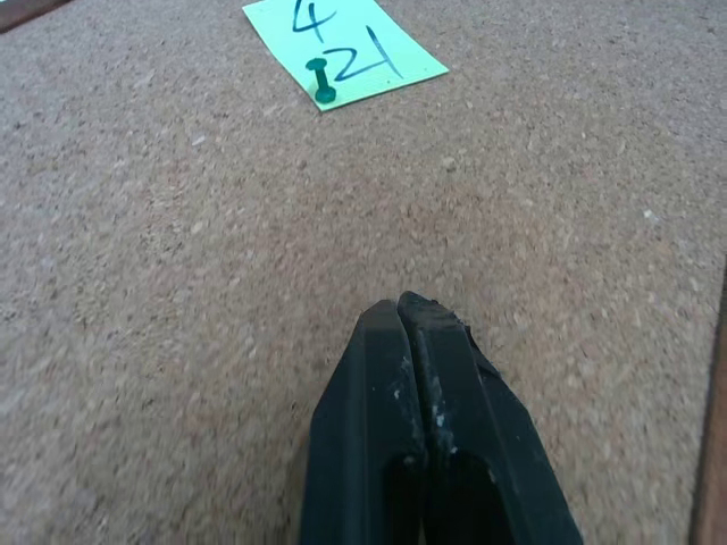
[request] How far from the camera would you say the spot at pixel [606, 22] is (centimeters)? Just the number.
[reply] 18.7
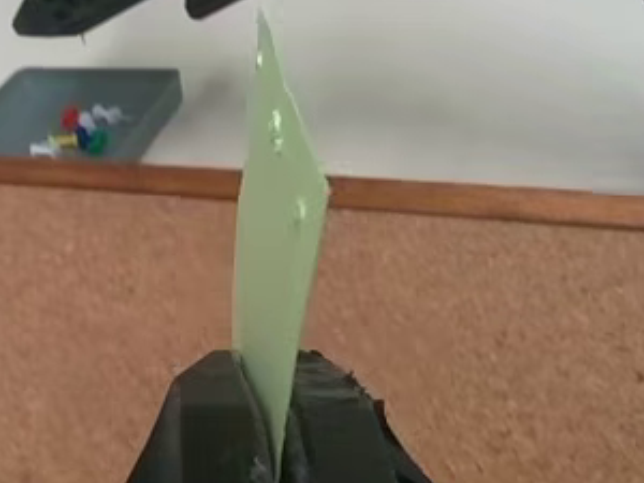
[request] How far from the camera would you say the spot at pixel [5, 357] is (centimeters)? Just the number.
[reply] 24.1
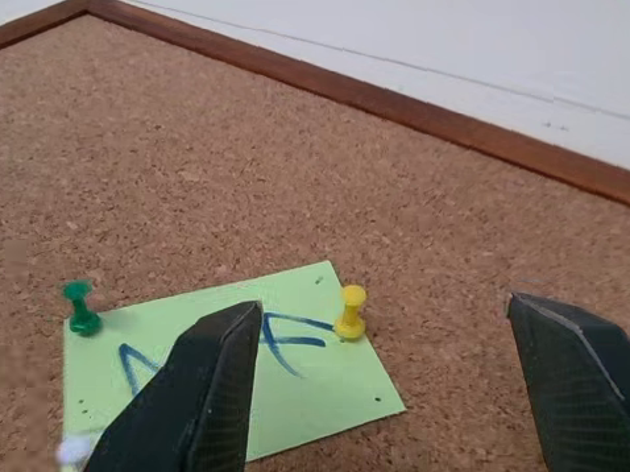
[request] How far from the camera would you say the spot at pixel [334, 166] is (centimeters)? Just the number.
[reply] 19.2
